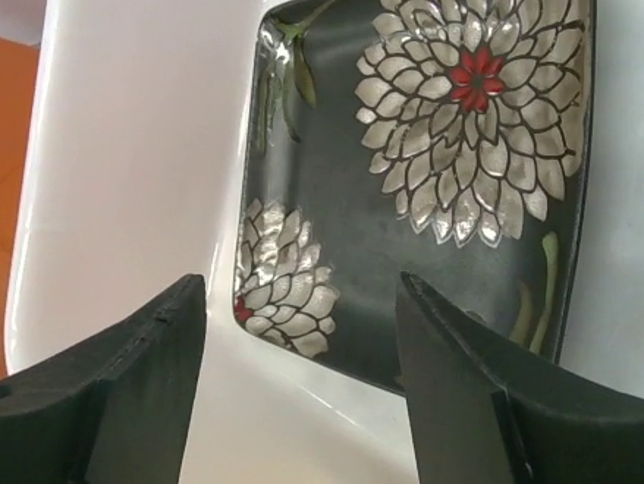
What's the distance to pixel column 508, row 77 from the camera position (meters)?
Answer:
0.236 m
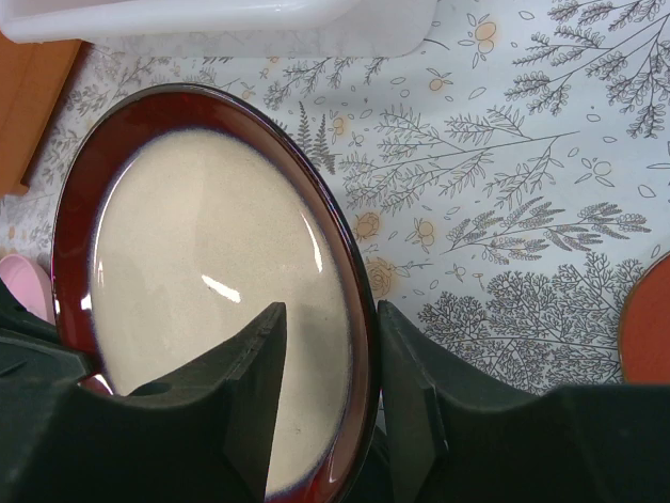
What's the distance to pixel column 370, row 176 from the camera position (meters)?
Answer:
0.306 m
